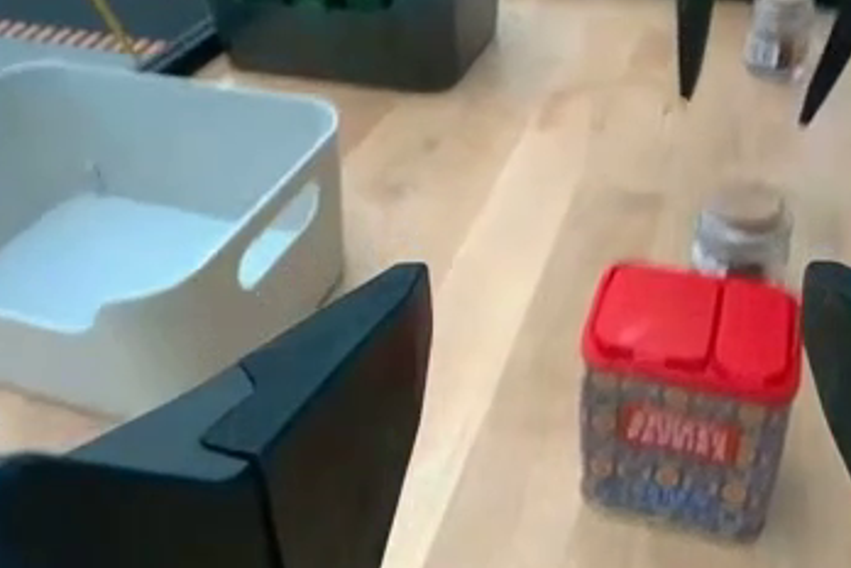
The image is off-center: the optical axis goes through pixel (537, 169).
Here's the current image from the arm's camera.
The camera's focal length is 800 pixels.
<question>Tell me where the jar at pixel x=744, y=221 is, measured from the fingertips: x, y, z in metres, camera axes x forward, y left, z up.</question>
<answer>(0.213, -0.074, -0.002)</answer>
